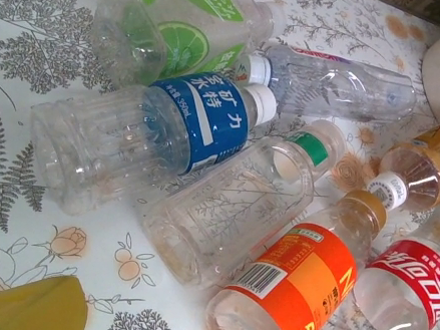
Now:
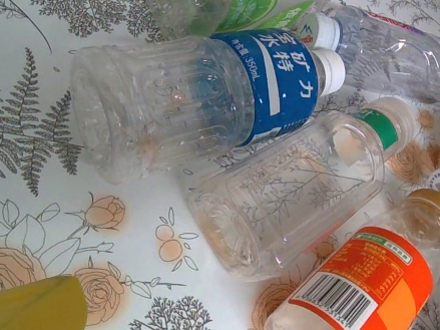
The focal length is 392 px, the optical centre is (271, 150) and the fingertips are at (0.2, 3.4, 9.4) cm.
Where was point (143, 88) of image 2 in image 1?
[89, 133]
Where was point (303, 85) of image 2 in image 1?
[231, 118]
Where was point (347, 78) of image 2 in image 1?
[286, 107]
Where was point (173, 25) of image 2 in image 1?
[121, 76]
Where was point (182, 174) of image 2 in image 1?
[137, 203]
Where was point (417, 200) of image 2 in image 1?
[347, 199]
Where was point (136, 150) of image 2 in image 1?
[87, 186]
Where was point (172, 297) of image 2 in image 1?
[133, 311]
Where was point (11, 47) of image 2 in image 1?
out of view
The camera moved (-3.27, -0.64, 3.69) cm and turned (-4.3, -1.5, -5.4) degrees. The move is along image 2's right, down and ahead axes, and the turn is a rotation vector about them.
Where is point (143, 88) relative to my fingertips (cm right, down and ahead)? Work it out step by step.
Match in image 1: (89, 133)
Lens distortion: small
With the camera's turn undone = (89, 133) rotated by (4.3, 1.5, 5.4) degrees = (104, 87)
Parallax in x = 104 - 143 = -39 px
Pixels from centre = 104 - 271 = -167 px
Depth = (focal length * move right - pixels from centre * move ahead) / parallax = (392 * (-3.27) - (-167) * 3.69) / (-39) = (-1281.84 - (-616.23)) / (-39) = -665.61 / (-39) = 17.1 cm
Right of the camera = (x - centre x) * depth / focal length = (143 - 271) * 17.1 / 392 = -5.6 cm
Down from the camera = (y - centre y) * depth / focal length = (88 - 150) * 17.1 / 392 = -2.7 cm
From the fingertips = (right, down, depth) - fingertips = (-5.6, -2.7, 17.1) - (0.2, 3.4, 9.4) = (-5.8, -6.1, 7.7) cm
Would the fingertips close on that exact spot? no
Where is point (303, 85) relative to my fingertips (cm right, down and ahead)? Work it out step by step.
Match in image 1: (231, 118)
Lens distortion: small
With the camera's turn undone = (231, 118) rotated by (4.3, 1.5, 5.4) degrees = (246, 85)
Parallax in x = 246 - 303 = -57 px
Pixels from centre = 246 - 271 = -25 px
Depth = (focal length * move right - pixels from centre * move ahead) / parallax = (392 * (-3.27) - (-25) * 3.69) / (-57) = (-1281.84 - (-92.25)) / (-57) = -1189.59 / (-57) = 20.9 cm
Right of the camera = (x - centre x) * depth / focal length = (303 - 271) * 20.9 / 392 = 1.7 cm
Down from the camera = (y - centre y) * depth / focal length = (85 - 150) * 20.9 / 392 = -3.5 cm
From the fingertips = (right, down, depth) - fingertips = (1.7, -3.5, 20.9) - (0.2, 3.4, 9.4) = (1.5, -6.9, 11.5) cm
Would the fingertips close on that exact spot? no
